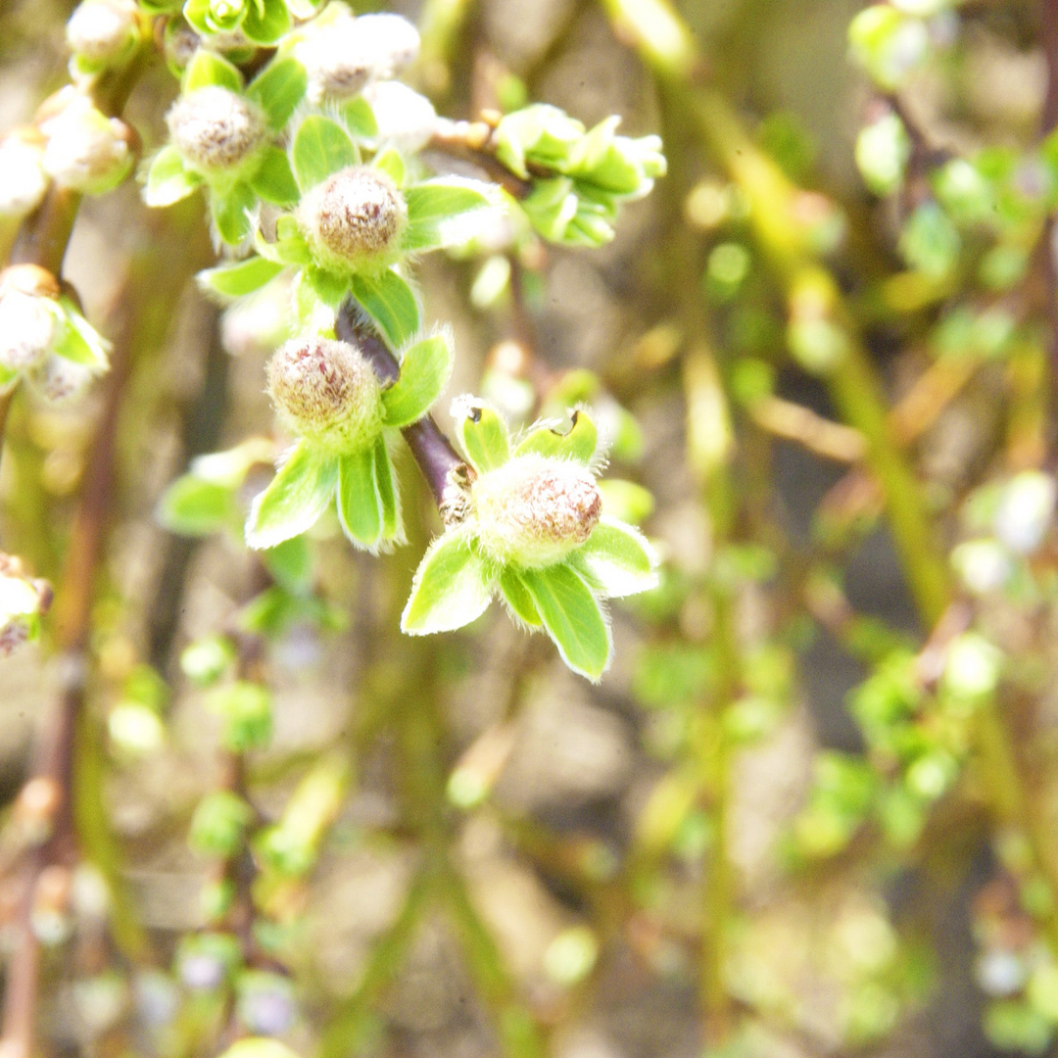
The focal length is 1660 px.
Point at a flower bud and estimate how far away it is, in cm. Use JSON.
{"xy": [534, 509], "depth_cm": 12.0}
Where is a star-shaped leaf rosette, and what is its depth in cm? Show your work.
Pixel: (353, 231)
Edges: (225, 296), (472, 182)
Size in pixels = √((472 - 225)² + (296 - 182)²) = 272 px
Physical size ≈ 2.1 cm
Depth = focal length · physical size / size in pixels = 1660 · 2.1 / 272 = 12.8 cm
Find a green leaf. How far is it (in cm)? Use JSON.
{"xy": [571, 618], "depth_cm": 12.8}
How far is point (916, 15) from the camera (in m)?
0.189
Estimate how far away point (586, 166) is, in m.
0.141
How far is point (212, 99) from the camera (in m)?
0.131
